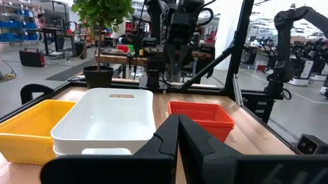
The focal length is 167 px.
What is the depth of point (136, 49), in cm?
184.7
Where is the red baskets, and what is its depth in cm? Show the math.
Location: (201, 115)
Edges: (179, 101), (232, 129)
Size in pixels = √((232 - 179)² + (129 - 101)²) = 60 px
Actual size ≈ 16.1 cm
Distance from the camera = focal length · actual size / size in pixels = 167 · 16.1 / 60 = 44.8 cm
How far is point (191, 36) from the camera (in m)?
0.420
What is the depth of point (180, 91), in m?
0.776
